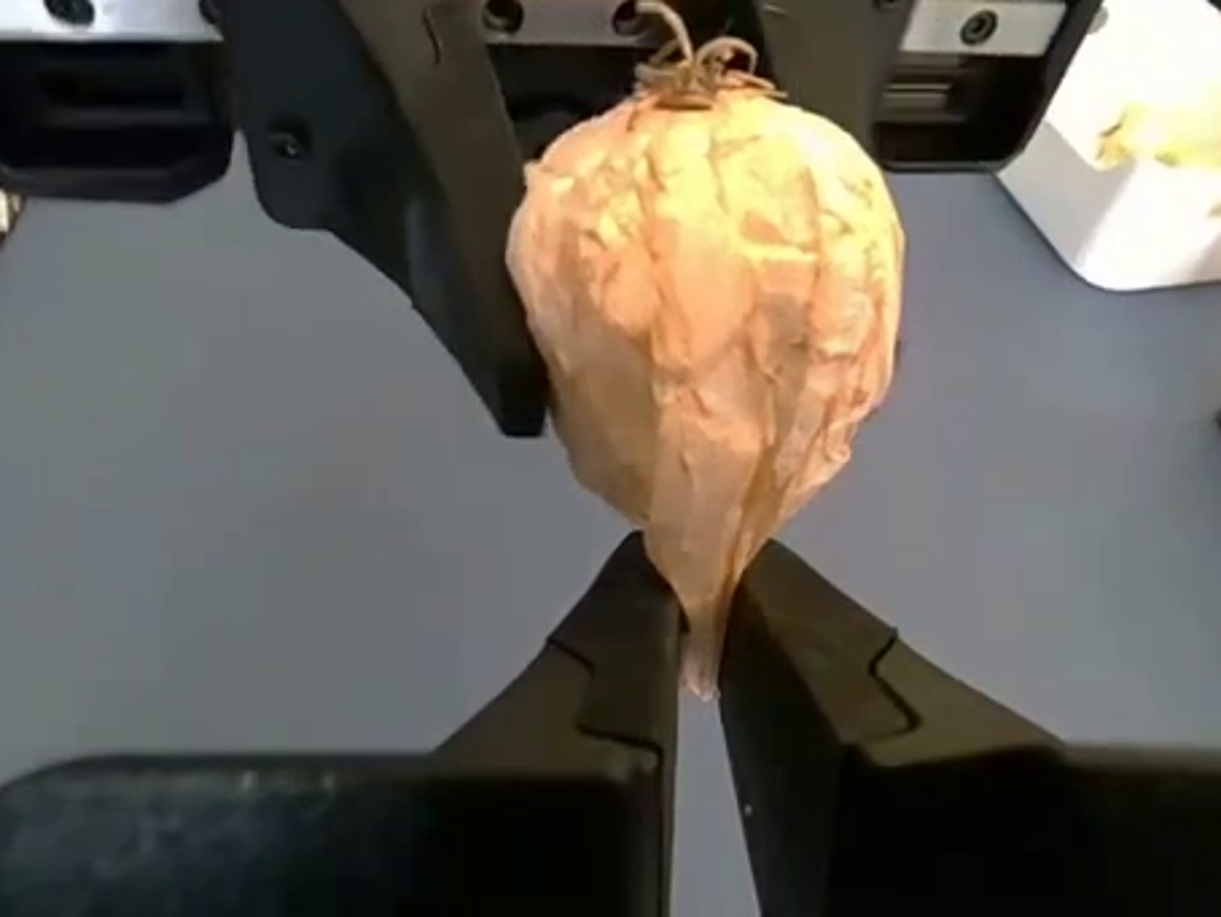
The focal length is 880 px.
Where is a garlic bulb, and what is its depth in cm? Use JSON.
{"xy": [708, 229], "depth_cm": 7.4}
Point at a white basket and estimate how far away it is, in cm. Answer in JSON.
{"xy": [1157, 227], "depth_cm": 45.0}
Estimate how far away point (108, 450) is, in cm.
36.5
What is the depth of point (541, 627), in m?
0.319
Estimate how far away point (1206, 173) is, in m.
0.427
